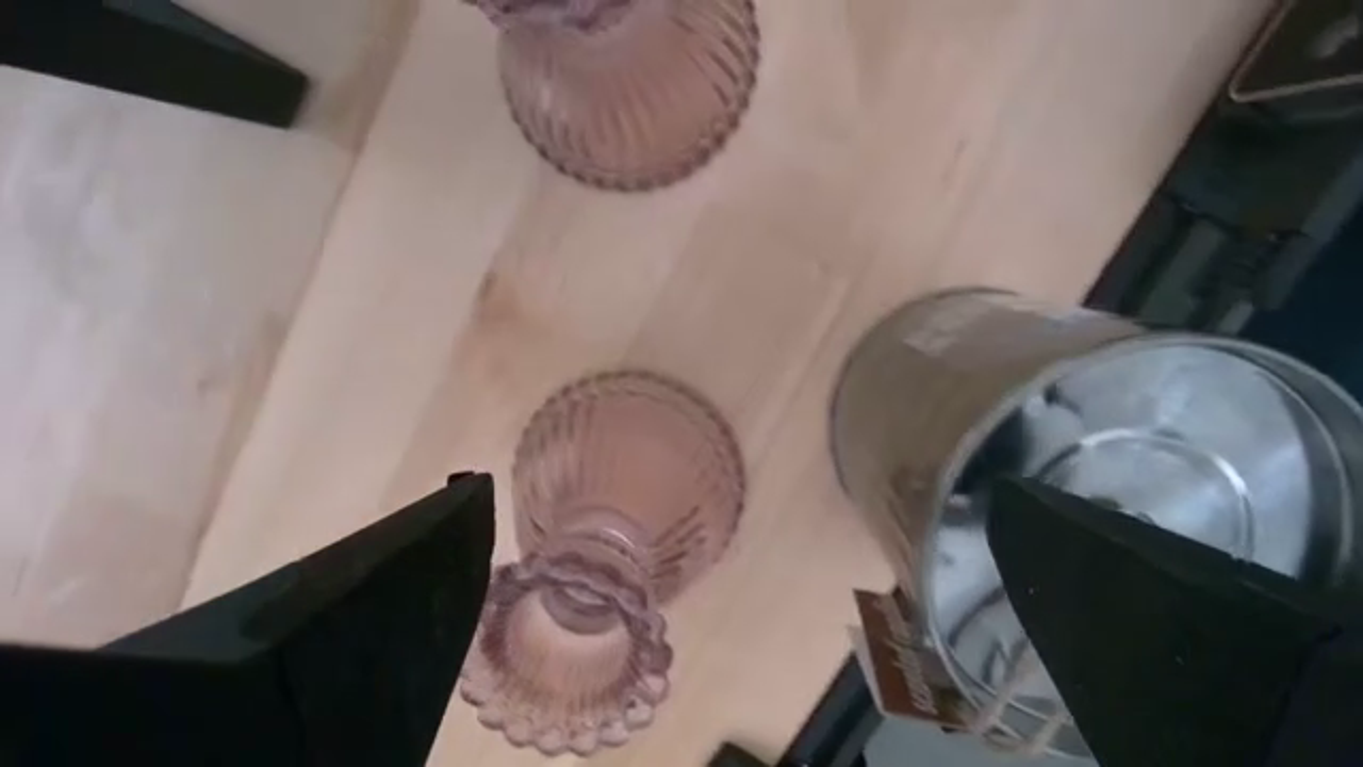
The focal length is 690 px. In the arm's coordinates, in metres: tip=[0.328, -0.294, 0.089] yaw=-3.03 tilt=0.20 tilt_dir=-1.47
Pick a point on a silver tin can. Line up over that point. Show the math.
Silver tin can: pixel (1068, 469)
Spot straight below the gripper: (722, 409)
Offset right in the image ≈ 0.056 m
Offset up in the image ≈ 0.004 m
Image right, in the arm's axes = (cos(yaw), sin(yaw)) = (cos(-3.03), sin(-3.03)) = (-0.994, -0.111)
Image up, in the arm's axes = (-sin(yaw), cos(yaw)) = (0.111, -0.994)
Move = offset right × image right + offset up × image up = 0.056 × (-0.994, -0.111) + 0.004 × (0.111, -0.994) = (-0.055, -0.010) m
New position = tip + move = (0.328, -0.294) + (-0.055, -0.010) = (0.273, -0.304) m
Distance to move = √((-0.055)² + (-0.010)²) = 0.056 m
Already lined up (within 0.02 m)? 0.056 ≥ 0.02, so no
